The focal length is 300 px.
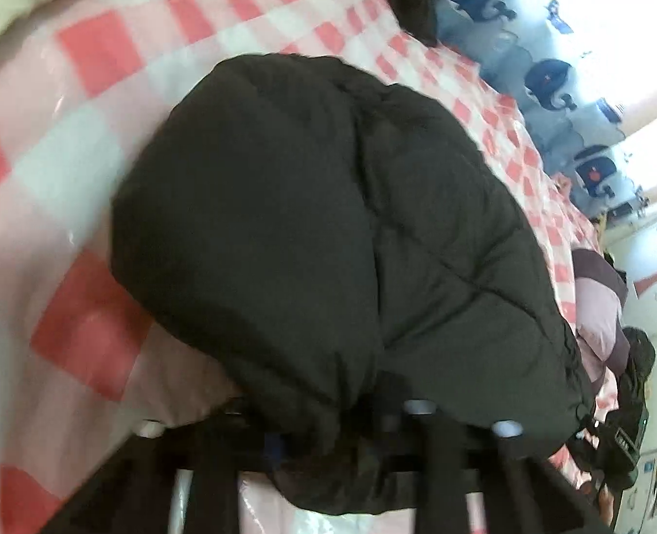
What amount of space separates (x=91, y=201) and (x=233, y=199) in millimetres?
79

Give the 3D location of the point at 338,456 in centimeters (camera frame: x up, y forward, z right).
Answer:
(-6.7, 9.0, 0.4)

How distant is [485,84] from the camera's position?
2.291 feet

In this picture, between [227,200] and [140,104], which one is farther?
[140,104]

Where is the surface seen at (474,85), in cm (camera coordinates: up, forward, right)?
(49.5, 63.0, 39.7)

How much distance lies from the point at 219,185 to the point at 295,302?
48 millimetres

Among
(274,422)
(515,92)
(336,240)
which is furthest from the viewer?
(515,92)

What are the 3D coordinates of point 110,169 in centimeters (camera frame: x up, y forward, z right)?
(5.0, 11.4, -10.8)

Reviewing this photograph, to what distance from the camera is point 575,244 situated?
2.413ft

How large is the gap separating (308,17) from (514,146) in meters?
0.62

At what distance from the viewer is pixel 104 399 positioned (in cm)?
8.8

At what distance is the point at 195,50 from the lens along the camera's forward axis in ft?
0.56

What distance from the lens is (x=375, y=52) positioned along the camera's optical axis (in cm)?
41.0

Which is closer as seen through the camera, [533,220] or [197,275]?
[197,275]

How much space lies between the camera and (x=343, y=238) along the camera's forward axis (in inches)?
4.26

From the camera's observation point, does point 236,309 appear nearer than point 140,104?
Yes

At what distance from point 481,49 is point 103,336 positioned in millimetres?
1079

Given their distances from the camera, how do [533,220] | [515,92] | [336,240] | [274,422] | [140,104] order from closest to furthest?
1. [274,422]
2. [336,240]
3. [140,104]
4. [533,220]
5. [515,92]

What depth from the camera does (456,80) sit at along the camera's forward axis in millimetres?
582

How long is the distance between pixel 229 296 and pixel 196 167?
49mm

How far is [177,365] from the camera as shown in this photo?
0.379ft

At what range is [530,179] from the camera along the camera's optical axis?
2.149 ft

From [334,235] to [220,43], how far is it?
224mm
